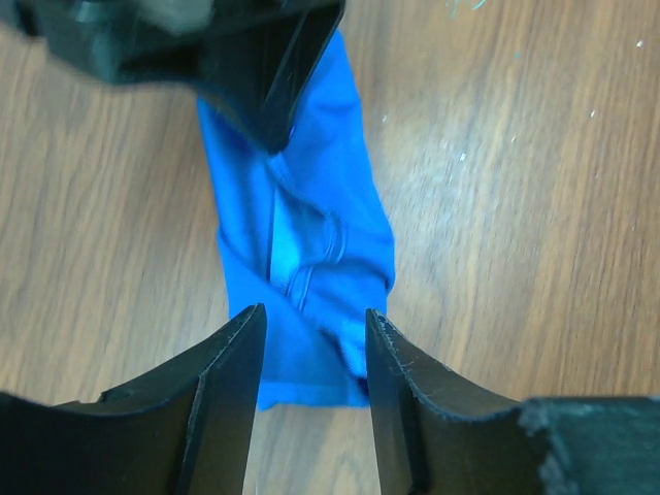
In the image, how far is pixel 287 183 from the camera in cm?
19.7

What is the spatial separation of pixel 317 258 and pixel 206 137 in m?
0.083

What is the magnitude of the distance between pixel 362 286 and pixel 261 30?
115 mm

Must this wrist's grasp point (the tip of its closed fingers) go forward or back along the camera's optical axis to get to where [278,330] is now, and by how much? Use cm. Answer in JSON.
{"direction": "forward", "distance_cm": 3.3}

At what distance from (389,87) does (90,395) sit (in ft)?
0.736

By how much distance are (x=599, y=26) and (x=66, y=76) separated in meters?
0.292

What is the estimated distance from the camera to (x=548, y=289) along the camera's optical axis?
0.708 ft

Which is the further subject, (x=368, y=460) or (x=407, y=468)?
(x=368, y=460)

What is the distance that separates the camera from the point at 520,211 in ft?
0.711

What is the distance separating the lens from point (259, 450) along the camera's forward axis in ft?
0.675

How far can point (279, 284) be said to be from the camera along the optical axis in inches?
7.52

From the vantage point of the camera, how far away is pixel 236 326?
0.386 ft

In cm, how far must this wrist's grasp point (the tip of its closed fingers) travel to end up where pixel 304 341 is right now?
3.6

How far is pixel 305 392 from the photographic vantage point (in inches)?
6.88

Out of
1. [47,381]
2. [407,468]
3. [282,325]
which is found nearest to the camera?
[407,468]

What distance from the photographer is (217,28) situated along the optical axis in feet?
0.346

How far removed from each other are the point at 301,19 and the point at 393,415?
12.9 centimetres

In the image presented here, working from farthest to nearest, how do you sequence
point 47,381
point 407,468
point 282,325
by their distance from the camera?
point 47,381 → point 282,325 → point 407,468

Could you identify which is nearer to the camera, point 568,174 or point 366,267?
point 366,267

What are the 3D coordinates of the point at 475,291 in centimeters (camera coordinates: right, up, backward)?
(7.4, -2.2, -21.4)

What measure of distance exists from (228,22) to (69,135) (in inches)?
5.89

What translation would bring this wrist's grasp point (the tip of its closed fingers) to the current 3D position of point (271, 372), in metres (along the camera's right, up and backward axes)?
(-0.020, -0.029, -0.028)

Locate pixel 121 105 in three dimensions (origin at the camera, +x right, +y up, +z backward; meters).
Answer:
(-0.113, 0.076, -0.209)

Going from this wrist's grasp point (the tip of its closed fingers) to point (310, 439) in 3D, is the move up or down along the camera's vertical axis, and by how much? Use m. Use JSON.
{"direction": "down", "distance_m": 0.074}

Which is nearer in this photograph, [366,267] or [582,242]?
[366,267]

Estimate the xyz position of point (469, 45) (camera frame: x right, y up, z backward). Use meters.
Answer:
(0.073, 0.113, -0.219)

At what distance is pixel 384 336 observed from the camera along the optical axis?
0.361 ft
